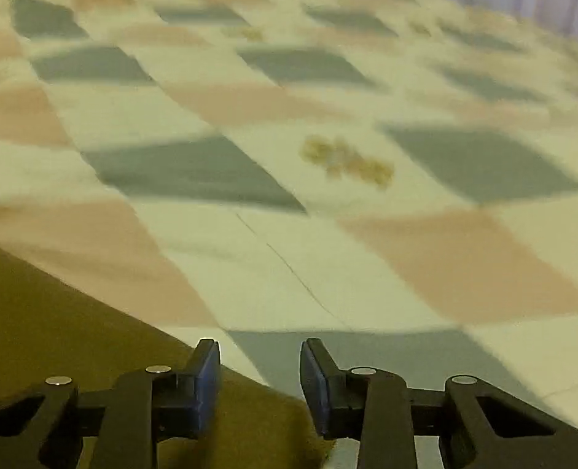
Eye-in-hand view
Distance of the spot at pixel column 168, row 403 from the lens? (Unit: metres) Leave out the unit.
0.091
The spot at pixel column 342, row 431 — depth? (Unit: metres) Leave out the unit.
0.098
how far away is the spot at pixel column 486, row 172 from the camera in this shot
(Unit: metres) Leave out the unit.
0.391
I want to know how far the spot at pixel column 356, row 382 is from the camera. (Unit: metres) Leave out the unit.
0.100
